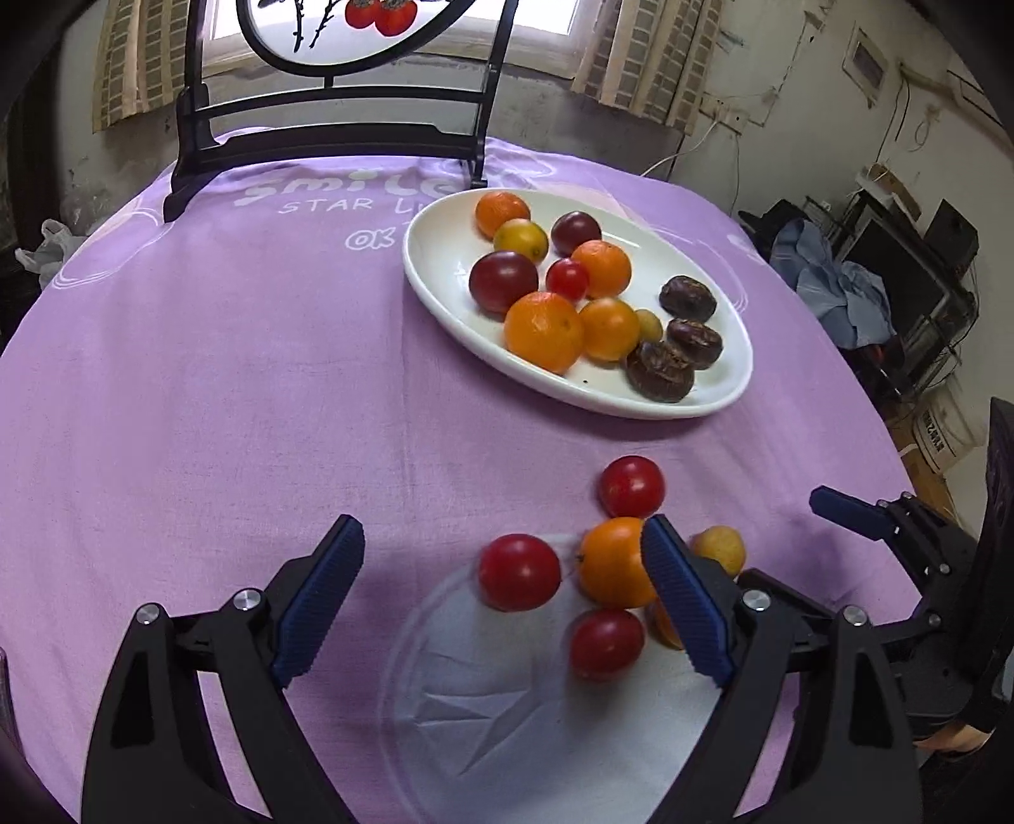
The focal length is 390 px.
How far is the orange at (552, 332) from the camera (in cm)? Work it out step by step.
Physical span ≈ 4.2 cm
Edges: (508, 310), (582, 347)
Span in the image = sqrt((582 - 508)^2 + (347 - 310)^2) = 83 px
Depth = focal length * physical span / span in the image = 390 * 4.2 / 83 = 19.7 cm
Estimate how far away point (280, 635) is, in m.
0.06
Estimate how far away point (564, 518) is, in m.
0.17
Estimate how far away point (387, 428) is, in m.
0.18
